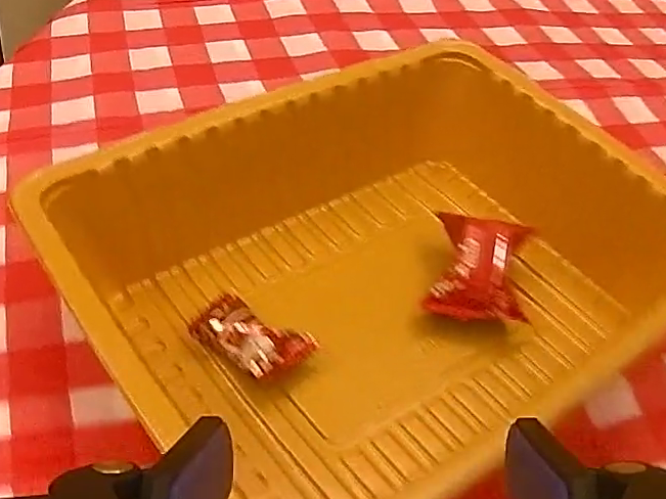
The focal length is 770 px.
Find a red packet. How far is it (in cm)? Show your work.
Pixel: (472, 289)
Endpoints: (472, 319), (487, 220)
Apparent size = √((487 − 472)² + (319 − 220)²) = 100 px
Physical size ≈ 4.9 cm
Distance = focal length × physical size ÷ apparent size = 770 × 4.9 ÷ 100 = 37.7 cm
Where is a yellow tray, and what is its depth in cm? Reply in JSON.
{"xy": [301, 197], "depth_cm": 40.3}
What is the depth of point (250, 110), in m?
0.363
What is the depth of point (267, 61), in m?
0.515
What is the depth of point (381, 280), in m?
0.383
